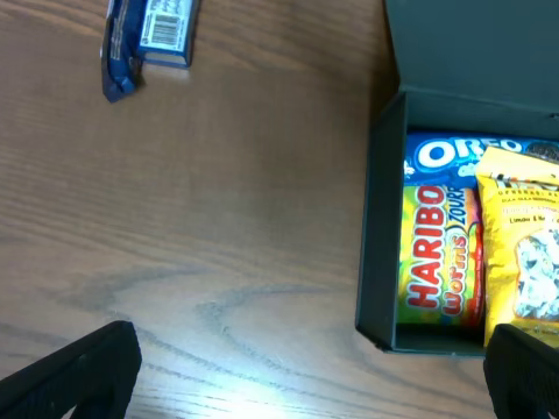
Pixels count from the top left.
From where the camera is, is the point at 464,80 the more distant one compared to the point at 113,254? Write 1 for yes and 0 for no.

0

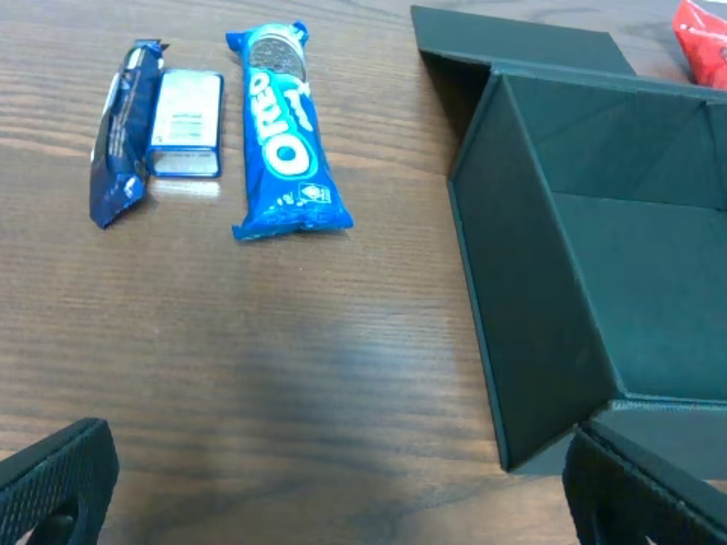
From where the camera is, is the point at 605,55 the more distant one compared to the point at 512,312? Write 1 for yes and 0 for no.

1

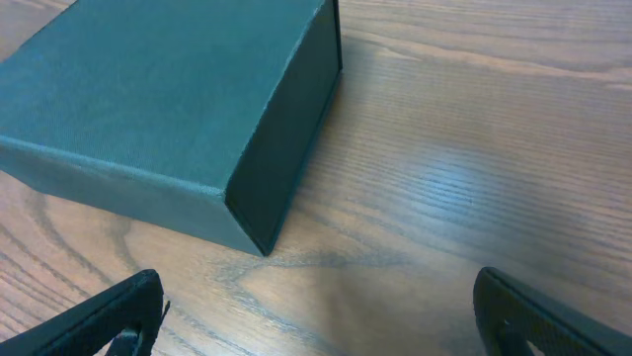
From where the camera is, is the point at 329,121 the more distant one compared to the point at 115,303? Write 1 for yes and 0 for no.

1

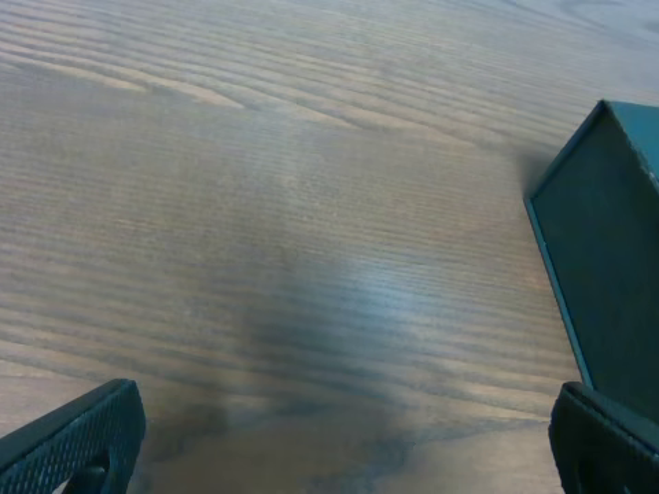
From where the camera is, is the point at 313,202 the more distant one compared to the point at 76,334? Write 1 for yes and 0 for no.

1

